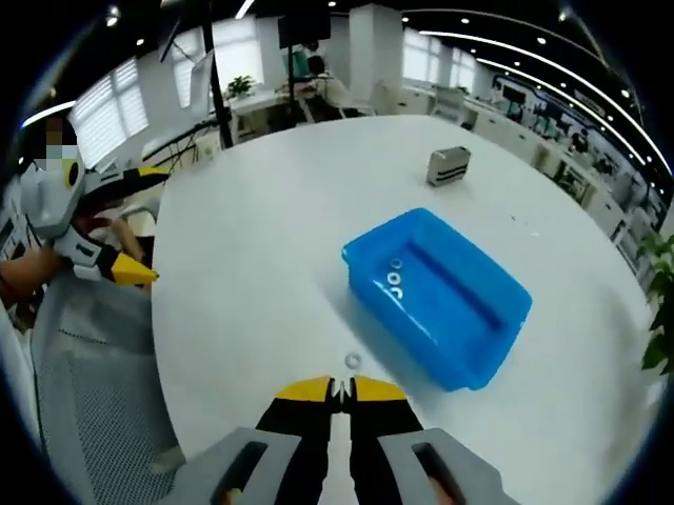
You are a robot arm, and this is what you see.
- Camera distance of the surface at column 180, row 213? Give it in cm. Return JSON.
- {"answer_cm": 34.8}
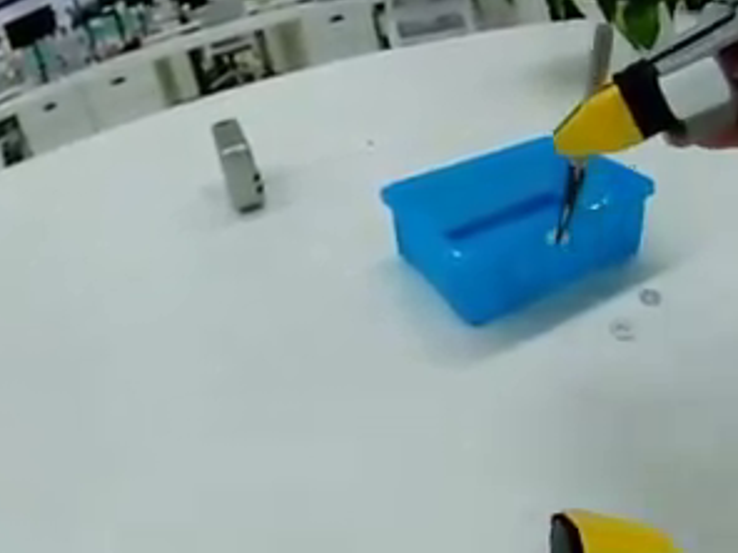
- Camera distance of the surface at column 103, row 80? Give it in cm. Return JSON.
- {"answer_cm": 228.9}
